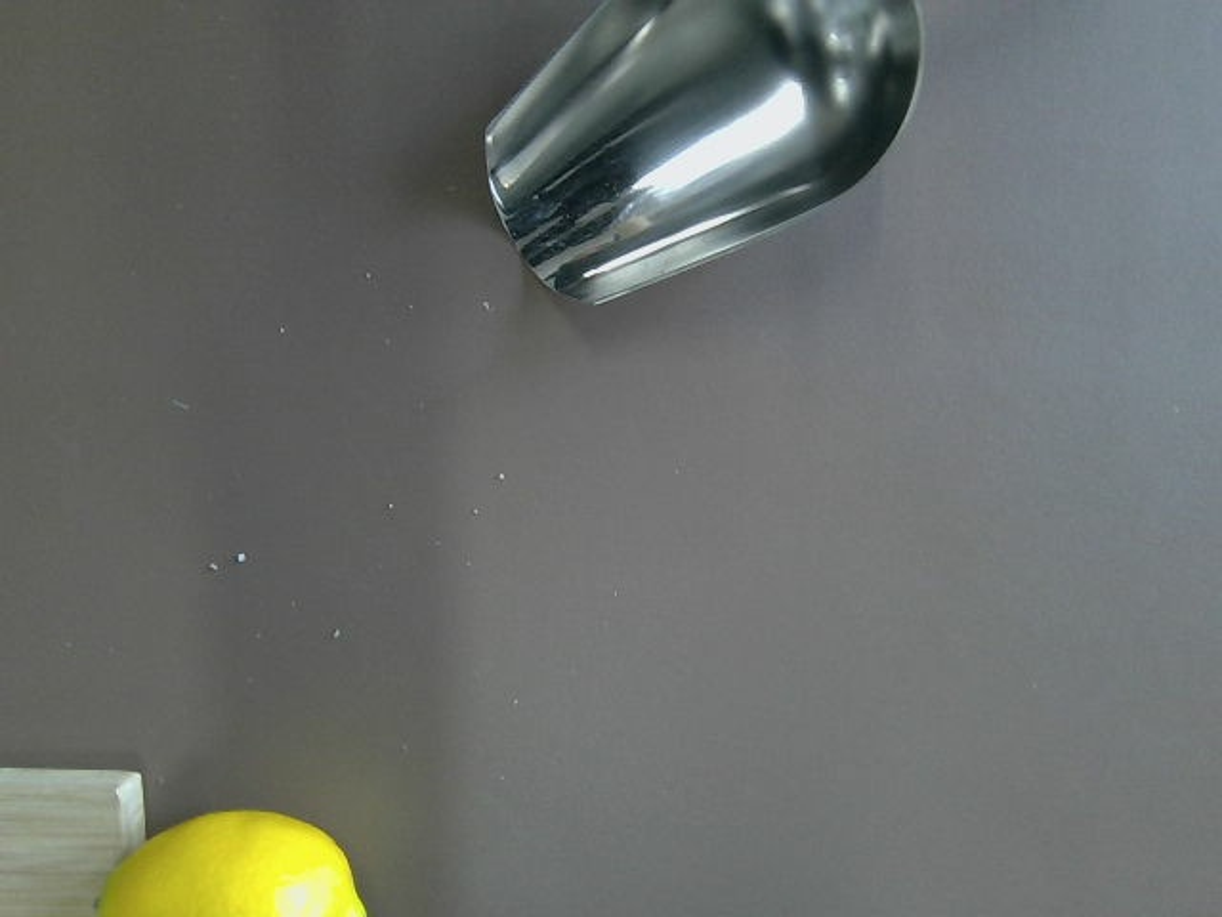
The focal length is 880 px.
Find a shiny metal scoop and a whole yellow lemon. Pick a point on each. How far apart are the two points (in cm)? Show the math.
Shiny metal scoop: at (684, 125), depth ≈ 29.2 cm
Whole yellow lemon: at (222, 864), depth ≈ 30.0 cm
Difference across the image ≈ 29.4 cm
Depth difference = 30.0 - 29.2 = 0.8 cm
Straight-line distance = √(difference across the image² + depth difference²) = √(29.4² + 0.8²) = 29.4 cm
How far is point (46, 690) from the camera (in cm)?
34.0
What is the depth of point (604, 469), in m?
0.33
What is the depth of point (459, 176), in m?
0.32
